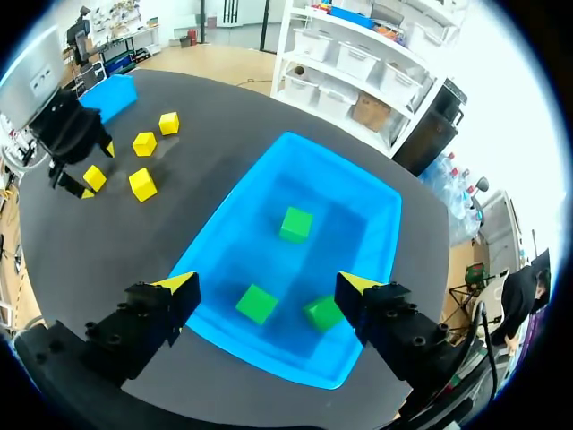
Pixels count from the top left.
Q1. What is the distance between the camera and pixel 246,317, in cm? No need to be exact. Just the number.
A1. 18

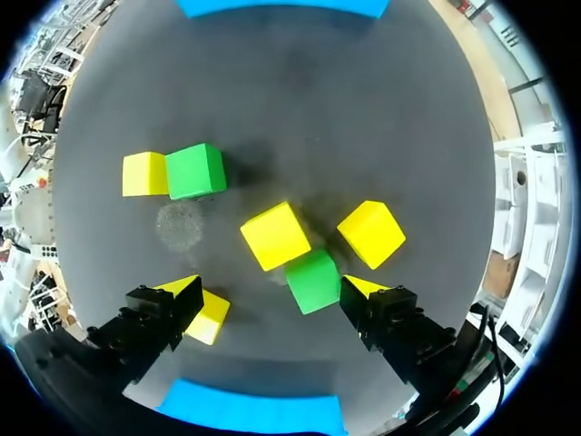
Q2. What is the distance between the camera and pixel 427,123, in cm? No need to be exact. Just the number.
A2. 11

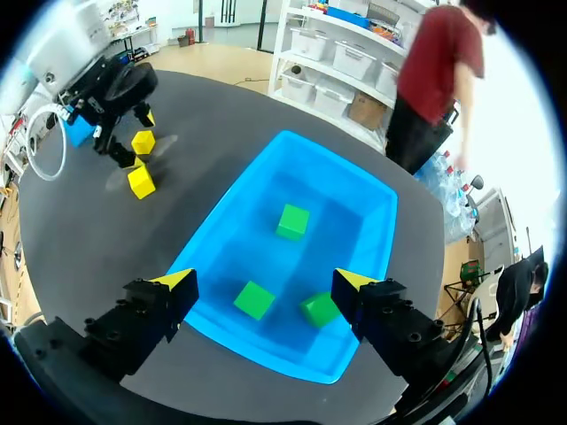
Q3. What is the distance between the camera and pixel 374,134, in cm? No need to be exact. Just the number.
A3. 134

